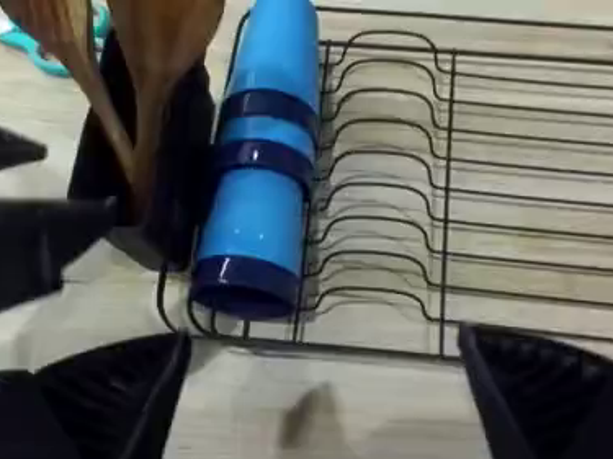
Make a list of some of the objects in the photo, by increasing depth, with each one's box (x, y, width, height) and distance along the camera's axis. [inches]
- wooden spoon: [110, 0, 114, 214]; 12.2 in
- blue cup: [191, 0, 128, 320]; 15.1 in
- black utensil holder: [69, 34, 145, 237]; 16.5 in

